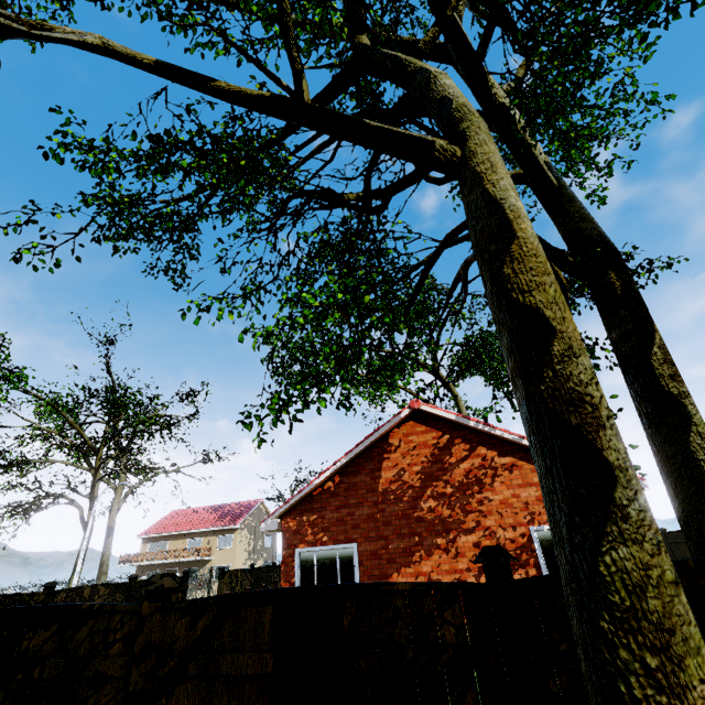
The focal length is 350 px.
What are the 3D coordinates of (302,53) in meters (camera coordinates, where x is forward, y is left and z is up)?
(10.29, 1.46, 8.73)

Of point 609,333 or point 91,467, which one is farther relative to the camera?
point 91,467

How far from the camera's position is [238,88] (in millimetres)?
3738

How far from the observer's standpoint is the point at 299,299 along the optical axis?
868cm

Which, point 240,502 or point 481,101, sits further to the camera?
point 240,502

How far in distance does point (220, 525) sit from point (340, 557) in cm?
3582

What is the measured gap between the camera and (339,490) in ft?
38.3

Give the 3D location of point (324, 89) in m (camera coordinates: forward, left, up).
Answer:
(5.64, 0.45, 4.21)

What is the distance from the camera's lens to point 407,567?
10.2 meters

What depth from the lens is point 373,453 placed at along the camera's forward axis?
12.0 metres

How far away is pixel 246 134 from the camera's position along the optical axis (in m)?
5.91

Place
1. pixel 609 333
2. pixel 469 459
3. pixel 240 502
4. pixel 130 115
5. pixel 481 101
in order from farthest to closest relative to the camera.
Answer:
pixel 240 502 > pixel 469 459 > pixel 481 101 > pixel 609 333 > pixel 130 115

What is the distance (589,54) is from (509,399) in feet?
18.6

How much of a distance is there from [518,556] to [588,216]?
28.8ft

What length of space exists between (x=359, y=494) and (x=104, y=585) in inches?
363

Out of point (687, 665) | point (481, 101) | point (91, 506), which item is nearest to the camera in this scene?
point (687, 665)

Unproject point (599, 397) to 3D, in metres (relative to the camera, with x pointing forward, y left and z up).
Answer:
(1.63, -1.14, -0.21)

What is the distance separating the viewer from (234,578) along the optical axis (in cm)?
1847

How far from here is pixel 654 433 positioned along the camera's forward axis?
5844mm

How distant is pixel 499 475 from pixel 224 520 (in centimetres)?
4020

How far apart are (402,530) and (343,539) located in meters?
1.89

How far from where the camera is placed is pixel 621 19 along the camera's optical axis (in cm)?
392

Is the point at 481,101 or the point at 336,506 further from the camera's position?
the point at 336,506
